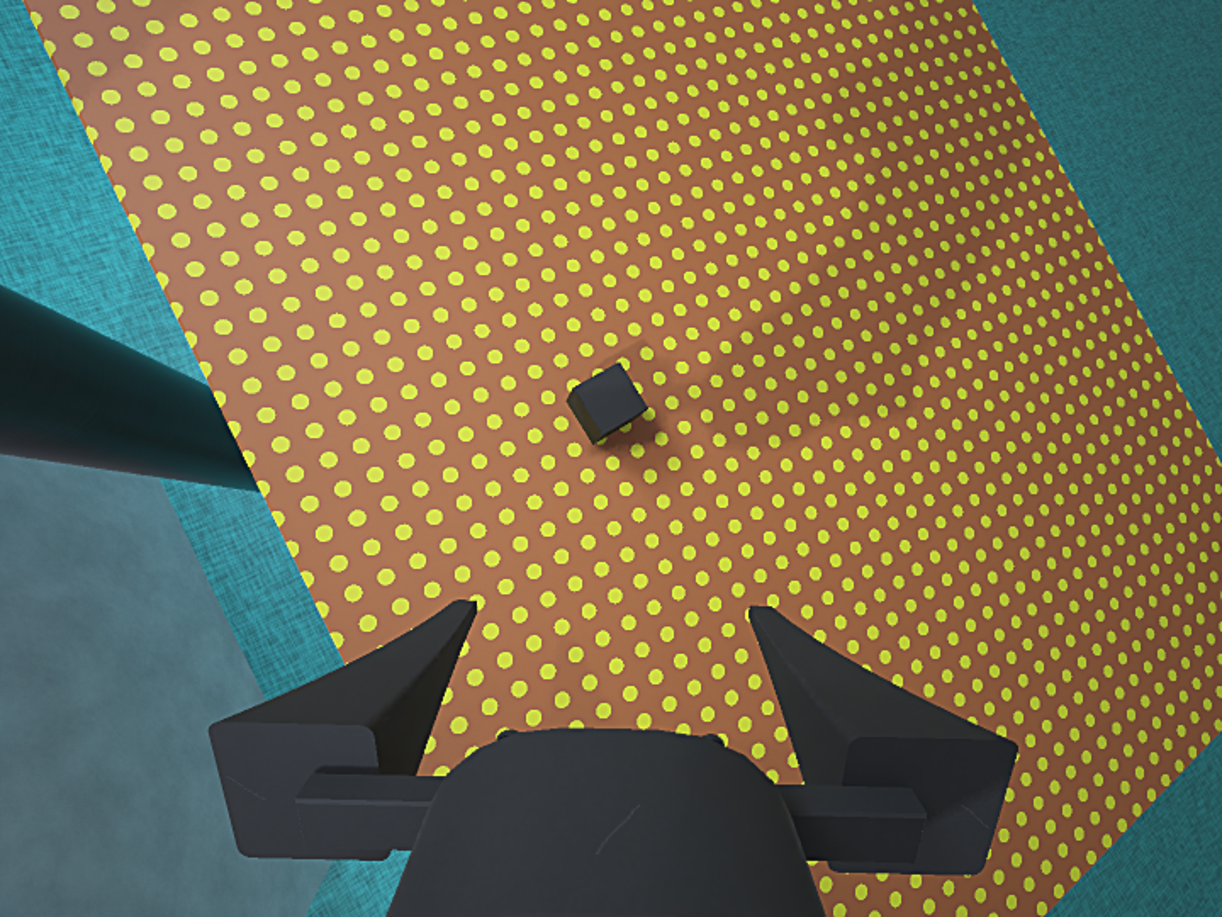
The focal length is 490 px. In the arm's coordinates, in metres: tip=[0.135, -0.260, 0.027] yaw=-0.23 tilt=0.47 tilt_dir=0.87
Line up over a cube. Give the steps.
Cube: pixel (606, 403)
Going straight down, the gripper lands at: (573, 580)
Offset right in the image: about 0.009 m
Offset up in the image: about 0.083 m
Image right, in the arm's axes = (cos(yaw), sin(yaw)) = (cos(-0.23), sin(-0.23)) = (0.974, -0.228)
Image up, in the arm's axes = (-sin(yaw), cos(yaw)) = (0.228, 0.974)
Move = offset right * image right + offset up * image up = 0.009 * (0.974, -0.228) + 0.083 * (0.228, 0.974) = (0.028, 0.079) m
New position = tip + move = (0.135, -0.260) + (0.028, 0.079) = (0.163, -0.181) m
Distance to move = sqrt(0.028^2 + 0.079^2) = 0.084 m
Already lined up (within 0.02 m)? 0.084 >= 0.02, so no
